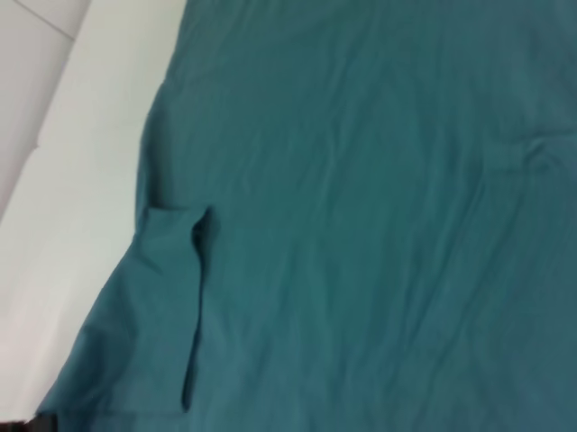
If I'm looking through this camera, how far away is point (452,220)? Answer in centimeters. about 33.0 cm
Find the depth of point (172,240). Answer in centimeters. about 50.5 cm
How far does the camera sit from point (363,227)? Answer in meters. about 0.372 m
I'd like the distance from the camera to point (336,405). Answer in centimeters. about 33.2 cm
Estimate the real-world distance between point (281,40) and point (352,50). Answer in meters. about 0.100 m
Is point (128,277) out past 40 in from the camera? nope
